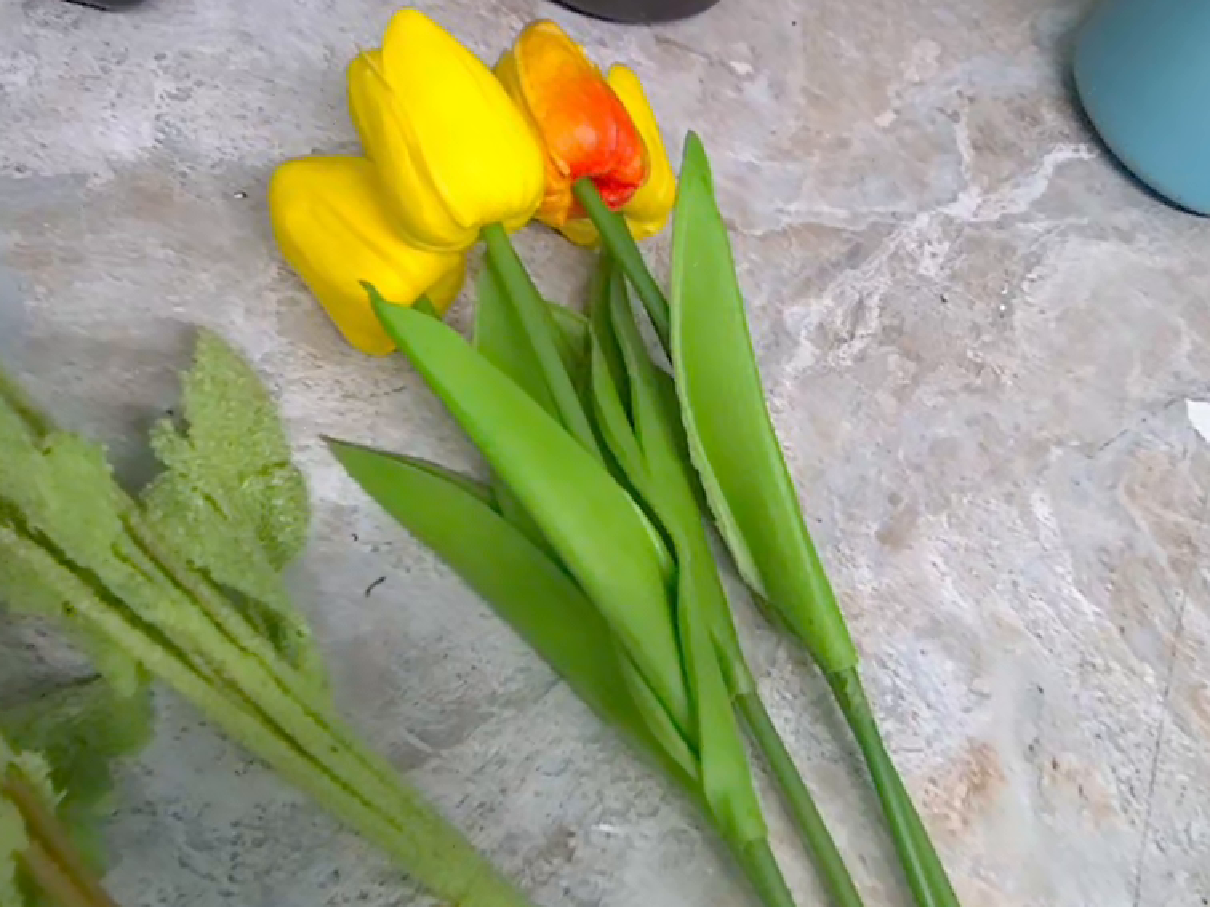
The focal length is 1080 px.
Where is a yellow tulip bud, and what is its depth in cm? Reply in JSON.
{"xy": [445, 131], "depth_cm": 22.0}
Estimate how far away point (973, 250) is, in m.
0.36
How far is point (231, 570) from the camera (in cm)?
19.8
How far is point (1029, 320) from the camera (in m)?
0.36
